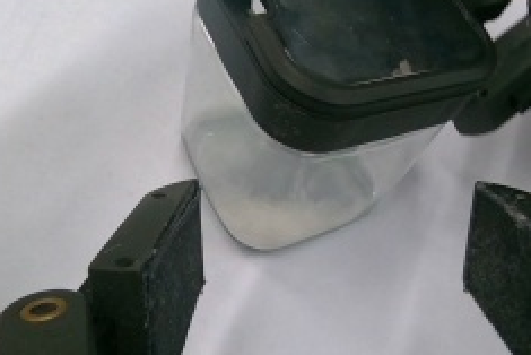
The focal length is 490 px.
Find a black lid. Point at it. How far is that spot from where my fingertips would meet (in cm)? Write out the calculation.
Where the fingertips would meet: at (331, 219), depth ≈ 11.2 cm
Black lid: at (362, 46), depth ≈ 13.1 cm
Forward = object depth - fingertip depth = 13.1 - 11.2 = 1.9 cm
Right of the fingertips ≈ 1.0 cm
Down from the fingertips ≈ -4.6 cm
Total distance = sqrt(forward^2 + right^2 + down^2) = sqrt(1.9^2 + 1.0^2 + (-4.6)^2) = 5.1 cm
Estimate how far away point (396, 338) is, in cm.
18.6
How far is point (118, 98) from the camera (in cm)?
20.7
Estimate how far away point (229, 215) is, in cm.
18.4
